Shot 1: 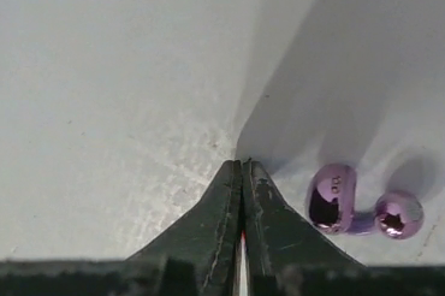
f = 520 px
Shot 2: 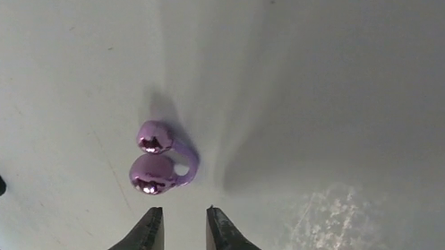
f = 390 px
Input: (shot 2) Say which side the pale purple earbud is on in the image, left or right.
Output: left
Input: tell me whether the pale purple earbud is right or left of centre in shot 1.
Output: right
